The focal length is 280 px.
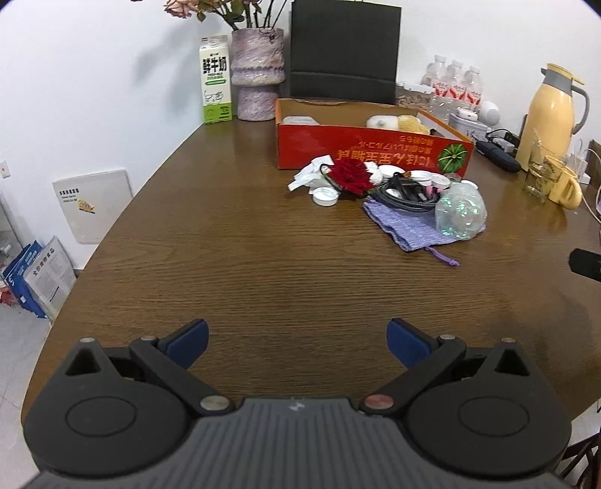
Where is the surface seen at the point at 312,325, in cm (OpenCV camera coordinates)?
(1.0, 5.6, 20.6)

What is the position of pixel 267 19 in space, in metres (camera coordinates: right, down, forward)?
(-0.069, -0.514, 0.460)

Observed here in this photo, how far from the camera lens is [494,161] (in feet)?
1.710

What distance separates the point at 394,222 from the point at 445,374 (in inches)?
9.55

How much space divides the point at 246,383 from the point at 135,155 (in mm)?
905

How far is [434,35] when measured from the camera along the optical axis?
53.9 centimetres

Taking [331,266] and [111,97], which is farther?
[111,97]

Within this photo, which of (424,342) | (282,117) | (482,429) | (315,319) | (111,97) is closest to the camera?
(482,429)

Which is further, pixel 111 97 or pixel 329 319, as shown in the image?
pixel 111 97

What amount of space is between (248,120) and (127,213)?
1.427 feet

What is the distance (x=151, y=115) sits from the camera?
0.706m

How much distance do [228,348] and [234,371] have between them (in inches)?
0.77

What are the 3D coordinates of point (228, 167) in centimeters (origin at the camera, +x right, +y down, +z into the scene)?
(-10.9, -13.2, 41.8)

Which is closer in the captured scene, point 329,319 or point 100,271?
point 329,319

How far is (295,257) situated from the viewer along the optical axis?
0.263m

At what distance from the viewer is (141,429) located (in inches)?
1.74

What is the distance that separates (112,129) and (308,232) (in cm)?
85.8

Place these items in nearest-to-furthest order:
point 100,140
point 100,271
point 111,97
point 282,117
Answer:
point 100,271 < point 282,117 < point 111,97 < point 100,140

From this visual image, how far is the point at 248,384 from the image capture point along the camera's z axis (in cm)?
16.8

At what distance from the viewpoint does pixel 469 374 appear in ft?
0.259

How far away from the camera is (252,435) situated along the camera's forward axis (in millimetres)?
48

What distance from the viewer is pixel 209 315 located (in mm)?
210

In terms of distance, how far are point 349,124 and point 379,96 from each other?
131mm
